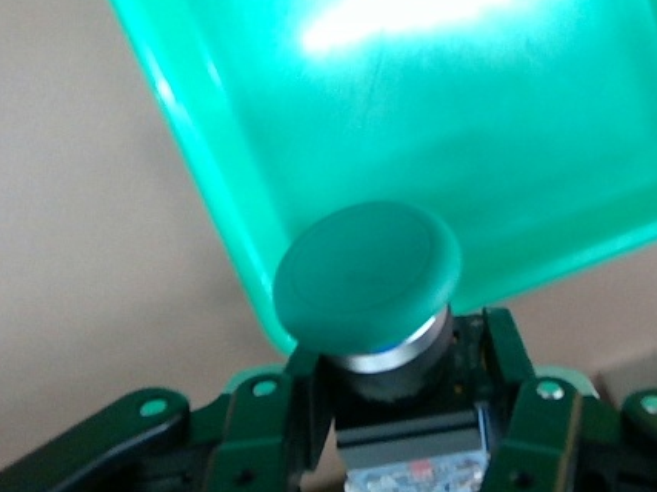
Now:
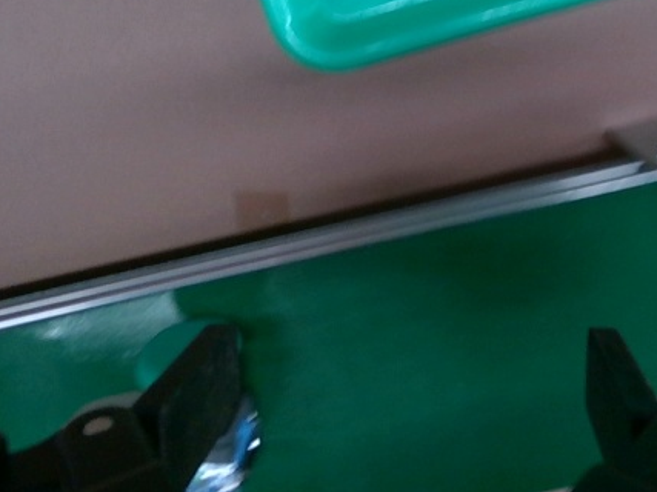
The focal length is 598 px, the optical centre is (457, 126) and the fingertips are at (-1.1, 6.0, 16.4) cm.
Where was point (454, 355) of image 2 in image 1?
out of view
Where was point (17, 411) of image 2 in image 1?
out of view
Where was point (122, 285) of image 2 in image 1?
out of view
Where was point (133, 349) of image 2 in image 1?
out of view
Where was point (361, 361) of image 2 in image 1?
out of view
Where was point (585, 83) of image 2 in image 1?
[573, 331]
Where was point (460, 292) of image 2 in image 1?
out of view
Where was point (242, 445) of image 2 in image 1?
out of view
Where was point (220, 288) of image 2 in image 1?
out of view
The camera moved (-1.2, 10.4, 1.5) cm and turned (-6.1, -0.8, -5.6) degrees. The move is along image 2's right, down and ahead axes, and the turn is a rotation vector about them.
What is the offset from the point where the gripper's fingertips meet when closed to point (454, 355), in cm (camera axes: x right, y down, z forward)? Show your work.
Same point in image 1: out of view, so can't triangulate
Estimated depth ≈ 26.8 cm
Right of the camera = (x − centre x) × depth / focal length = (454 − 457) × 26.8 / 598 = -0.1 cm
Down from the camera = (y − centre y) × depth / focal length = (355 − 126) × 26.8 / 598 = 10.3 cm
Offset = (right, down, depth) − fingertips = (-0.1, 10.3, 26.8) − (-1.1, 6.0, 16.4) = (1.0, 4.3, 10.4) cm
Between the fingers? no
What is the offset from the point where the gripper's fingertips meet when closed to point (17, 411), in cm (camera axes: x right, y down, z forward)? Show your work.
Same point in image 1: out of view, so can't triangulate
Estimated depth ≈ 27.0 cm
Right of the camera ≈ -20.1 cm
Down from the camera ≈ 13.0 cm
Offset = (right, down, depth) − fingertips = (-20.1, 13.0, 27.0) − (-1.1, 6.0, 16.4) = (-19.0, 7.0, 10.6) cm
Between the fingers? no
